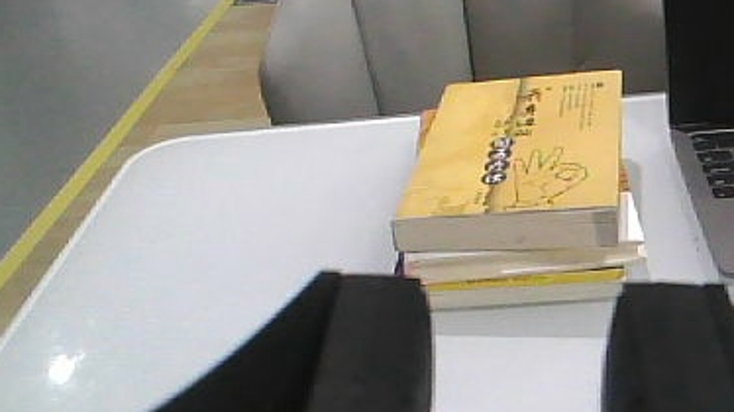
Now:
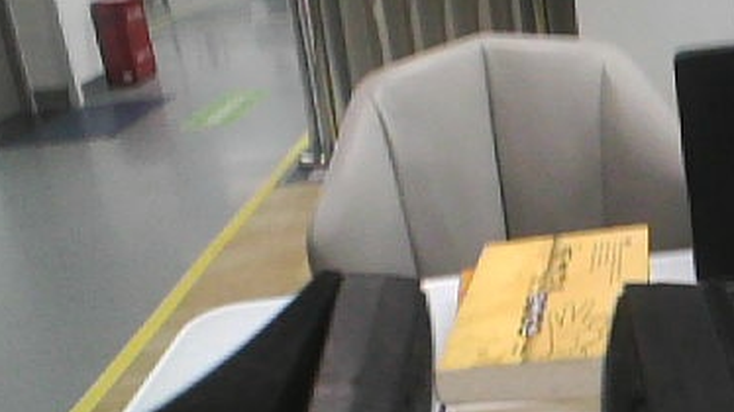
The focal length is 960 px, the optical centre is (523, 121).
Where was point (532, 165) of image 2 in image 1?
out of view
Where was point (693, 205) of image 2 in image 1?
[670, 44]
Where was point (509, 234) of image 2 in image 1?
[474, 70]
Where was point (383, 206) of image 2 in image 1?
[341, 36]
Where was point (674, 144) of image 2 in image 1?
out of view
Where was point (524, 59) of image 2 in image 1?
out of view
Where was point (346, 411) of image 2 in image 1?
on the gripper
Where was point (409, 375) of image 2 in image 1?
on the gripper
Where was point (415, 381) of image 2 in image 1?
on the gripper
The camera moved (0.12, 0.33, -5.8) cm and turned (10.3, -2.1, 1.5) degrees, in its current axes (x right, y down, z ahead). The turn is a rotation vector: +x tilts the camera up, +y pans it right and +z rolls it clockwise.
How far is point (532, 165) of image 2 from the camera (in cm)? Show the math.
In image 1: out of view, so can't triangulate
Estimated depth ≈ 121.8 cm
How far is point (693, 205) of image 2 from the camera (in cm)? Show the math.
In image 1: (670, 44)
Lens distortion: small
Without the rotation = (670, 44) rotated by (-10.3, 2.1, -1.5) degrees = (707, 213)
Disparity in x = 707 − 693 = 14 px
Pixels from centre = 707 − 523 = 184 px
Depth = (focal length × move right − pixels from centre × move ahead) ÷ disparity = (960 × 0.12 − 184 × (-5.8)) ÷ 14 = (115.2 − (-1067.2)) ÷ 14 = 1182.4 ÷ 14 = 84.5 cm
